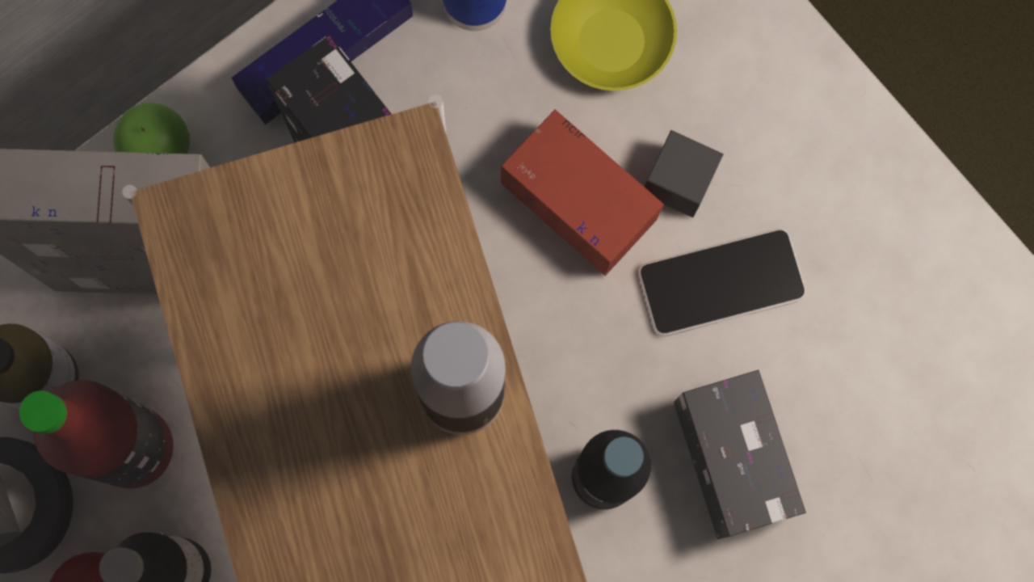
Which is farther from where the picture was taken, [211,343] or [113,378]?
[113,378]

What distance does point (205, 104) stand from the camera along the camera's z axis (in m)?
1.524

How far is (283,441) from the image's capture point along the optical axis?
0.877m

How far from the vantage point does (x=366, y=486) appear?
873 millimetres

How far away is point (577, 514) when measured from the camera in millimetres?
1457

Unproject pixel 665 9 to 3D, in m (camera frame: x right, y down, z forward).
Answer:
(0.141, -0.268, 1.518)

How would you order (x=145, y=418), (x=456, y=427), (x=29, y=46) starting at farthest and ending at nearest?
(x=29, y=46) → (x=145, y=418) → (x=456, y=427)

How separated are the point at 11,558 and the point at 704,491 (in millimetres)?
621

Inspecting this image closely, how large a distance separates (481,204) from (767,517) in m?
0.395

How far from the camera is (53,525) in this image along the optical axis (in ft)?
4.642

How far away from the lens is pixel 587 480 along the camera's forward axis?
4.323 ft

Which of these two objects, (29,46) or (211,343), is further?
(29,46)

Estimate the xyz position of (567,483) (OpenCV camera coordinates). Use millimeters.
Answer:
(46, 177, 1462)

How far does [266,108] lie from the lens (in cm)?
148.6

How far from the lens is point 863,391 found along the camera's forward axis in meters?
1.482

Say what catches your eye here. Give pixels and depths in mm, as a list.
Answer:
- box (337, 20): 1502 mm
- bottle (611, 470): 1235 mm

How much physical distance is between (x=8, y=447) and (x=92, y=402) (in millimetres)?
221

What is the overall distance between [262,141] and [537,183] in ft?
0.901
